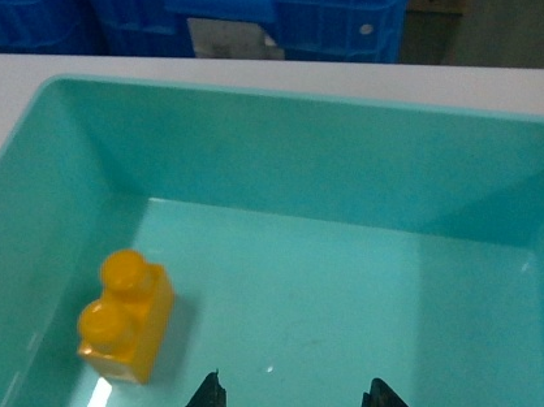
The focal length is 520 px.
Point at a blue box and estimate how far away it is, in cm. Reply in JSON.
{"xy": [324, 14], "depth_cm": 45.3}
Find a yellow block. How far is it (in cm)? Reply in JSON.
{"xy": [122, 327], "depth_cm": 26.0}
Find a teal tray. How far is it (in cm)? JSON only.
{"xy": [458, 256], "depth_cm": 32.2}
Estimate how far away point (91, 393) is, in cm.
29.8
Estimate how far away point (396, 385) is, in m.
0.286
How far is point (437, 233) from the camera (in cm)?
32.9
